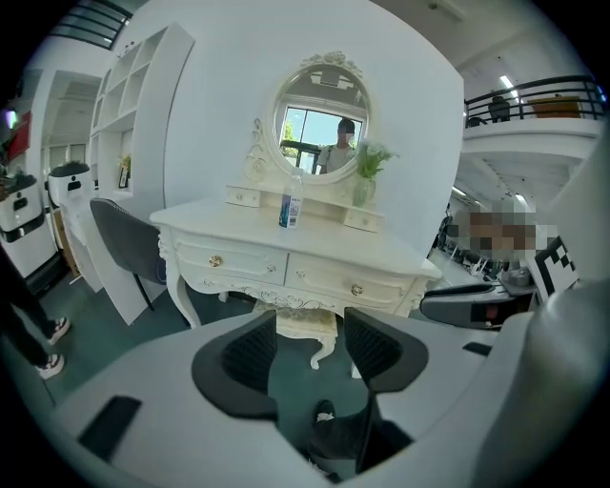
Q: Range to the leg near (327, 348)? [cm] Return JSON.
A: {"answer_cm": 56}
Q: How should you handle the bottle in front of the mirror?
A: Grip its sides gently and keep it upright.
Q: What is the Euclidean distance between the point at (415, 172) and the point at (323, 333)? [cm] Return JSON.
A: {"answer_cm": 92}
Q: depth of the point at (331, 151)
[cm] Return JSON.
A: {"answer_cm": 63}
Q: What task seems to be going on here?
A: Possibly picking up or placing the bottle.
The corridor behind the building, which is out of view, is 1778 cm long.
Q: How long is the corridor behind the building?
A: The corridor behind the building is 1778 cm long.
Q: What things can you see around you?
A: I can see a white vanity table with an oval mirror, a bottle, a vase of flowers, a dark chair, white shelves and parts of people.
